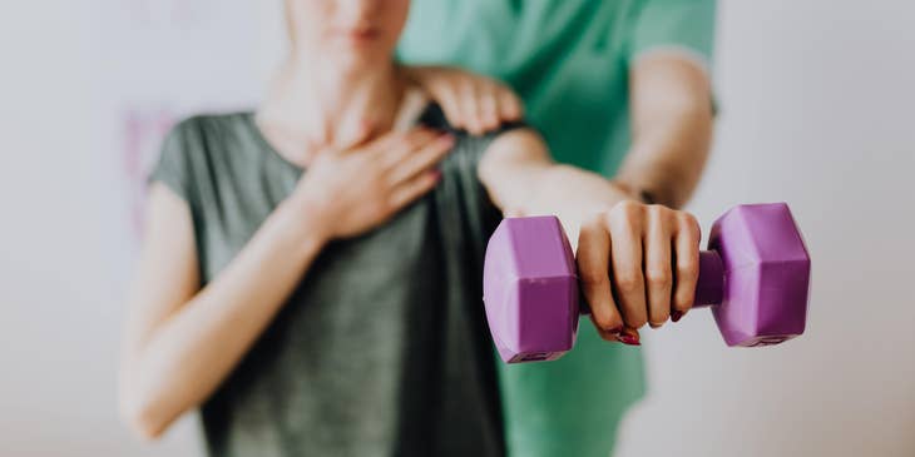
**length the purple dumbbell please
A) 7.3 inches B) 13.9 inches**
A

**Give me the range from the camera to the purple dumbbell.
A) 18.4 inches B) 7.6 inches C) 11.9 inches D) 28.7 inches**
D

